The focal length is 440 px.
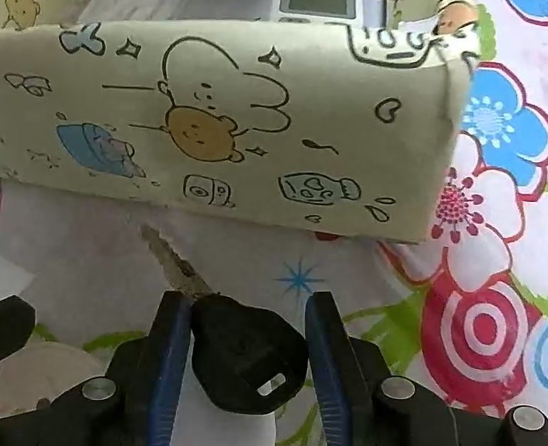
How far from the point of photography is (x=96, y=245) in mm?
172

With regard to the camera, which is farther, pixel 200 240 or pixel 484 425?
pixel 200 240

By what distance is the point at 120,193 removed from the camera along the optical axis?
0.532ft

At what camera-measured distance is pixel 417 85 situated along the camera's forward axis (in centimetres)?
8.2

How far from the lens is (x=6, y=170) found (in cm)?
16.9

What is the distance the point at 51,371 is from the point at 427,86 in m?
0.156

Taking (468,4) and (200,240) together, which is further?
(200,240)

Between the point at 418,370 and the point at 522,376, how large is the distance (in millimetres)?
44

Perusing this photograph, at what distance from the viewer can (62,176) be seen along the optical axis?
6.25 inches

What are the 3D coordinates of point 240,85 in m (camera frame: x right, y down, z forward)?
(-0.007, -0.029, 0.090)

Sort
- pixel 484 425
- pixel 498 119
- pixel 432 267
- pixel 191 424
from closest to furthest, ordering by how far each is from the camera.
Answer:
pixel 484 425, pixel 191 424, pixel 432 267, pixel 498 119

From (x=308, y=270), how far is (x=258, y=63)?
3.74 inches

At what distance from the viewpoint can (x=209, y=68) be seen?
0.286ft

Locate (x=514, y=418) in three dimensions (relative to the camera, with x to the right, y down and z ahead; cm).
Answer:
(4.6, 3.7, 6.8)

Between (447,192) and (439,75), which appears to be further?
(447,192)

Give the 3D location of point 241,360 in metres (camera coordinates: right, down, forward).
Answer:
(-0.008, 0.036, 0.112)

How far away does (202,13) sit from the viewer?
0.213m

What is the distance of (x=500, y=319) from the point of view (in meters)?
0.151

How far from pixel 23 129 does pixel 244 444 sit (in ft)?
0.411

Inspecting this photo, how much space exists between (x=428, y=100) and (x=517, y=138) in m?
0.129

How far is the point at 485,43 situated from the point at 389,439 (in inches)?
8.47

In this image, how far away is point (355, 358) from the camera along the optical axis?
0.297ft

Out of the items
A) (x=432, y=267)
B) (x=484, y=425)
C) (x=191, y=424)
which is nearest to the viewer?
(x=484, y=425)
